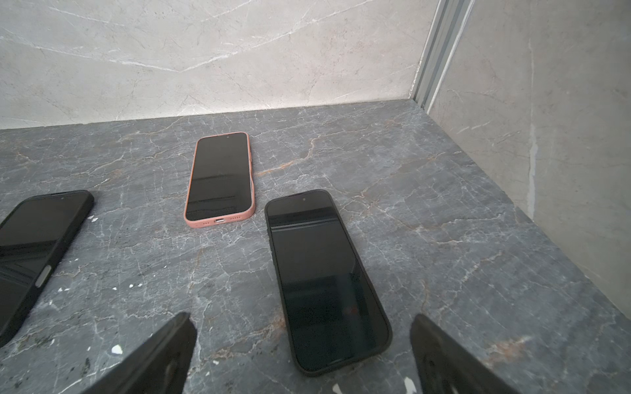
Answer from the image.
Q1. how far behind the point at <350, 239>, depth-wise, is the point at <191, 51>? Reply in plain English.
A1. The depth gap between the point at <350, 239> and the farther point at <191, 51> is 14.3 cm.

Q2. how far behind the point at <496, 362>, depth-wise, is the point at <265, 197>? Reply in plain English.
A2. The depth gap between the point at <496, 362> and the farther point at <265, 197> is 10.0 cm.

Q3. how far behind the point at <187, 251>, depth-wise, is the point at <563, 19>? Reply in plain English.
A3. The depth gap between the point at <187, 251> and the farther point at <563, 19> is 3.8 cm.

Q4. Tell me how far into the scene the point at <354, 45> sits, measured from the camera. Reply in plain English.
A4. By my estimate, the point at <354, 45> is 37.3 cm from the camera.

